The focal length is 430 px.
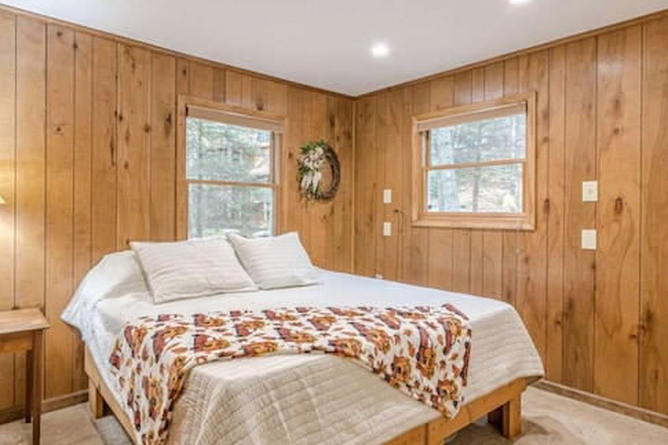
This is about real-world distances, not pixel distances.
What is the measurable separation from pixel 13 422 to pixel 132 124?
6.14 ft

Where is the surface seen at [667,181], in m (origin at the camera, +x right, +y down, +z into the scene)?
(1.87, -0.24, 2.52)

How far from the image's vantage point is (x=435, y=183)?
143 inches

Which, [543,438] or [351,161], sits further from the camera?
[351,161]

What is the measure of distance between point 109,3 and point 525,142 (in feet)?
9.15

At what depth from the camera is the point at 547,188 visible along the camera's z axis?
2.99 meters

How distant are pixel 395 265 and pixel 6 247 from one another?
2890 millimetres

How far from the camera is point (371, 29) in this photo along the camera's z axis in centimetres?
264

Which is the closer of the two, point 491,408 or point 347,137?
point 491,408

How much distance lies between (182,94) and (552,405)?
3182mm

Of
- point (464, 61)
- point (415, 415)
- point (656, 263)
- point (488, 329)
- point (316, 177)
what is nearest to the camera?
point (415, 415)

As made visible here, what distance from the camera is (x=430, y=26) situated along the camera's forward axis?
2.62 metres

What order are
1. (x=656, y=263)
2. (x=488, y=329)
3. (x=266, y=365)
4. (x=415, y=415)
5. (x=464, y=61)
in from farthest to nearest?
(x=464, y=61) > (x=656, y=263) > (x=488, y=329) > (x=415, y=415) > (x=266, y=365)

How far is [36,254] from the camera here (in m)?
2.37

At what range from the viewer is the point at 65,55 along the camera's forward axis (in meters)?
2.44

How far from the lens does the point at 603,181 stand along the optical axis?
274cm

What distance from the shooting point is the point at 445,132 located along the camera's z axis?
3572 millimetres

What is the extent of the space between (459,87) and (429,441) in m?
2.59

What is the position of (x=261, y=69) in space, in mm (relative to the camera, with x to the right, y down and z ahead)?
(-587, -1223, 3332)

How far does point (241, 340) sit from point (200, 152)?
197cm

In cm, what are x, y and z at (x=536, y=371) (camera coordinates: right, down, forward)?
(104, 76, 229)

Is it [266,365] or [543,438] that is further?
[543,438]

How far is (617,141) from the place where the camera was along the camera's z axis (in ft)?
8.81
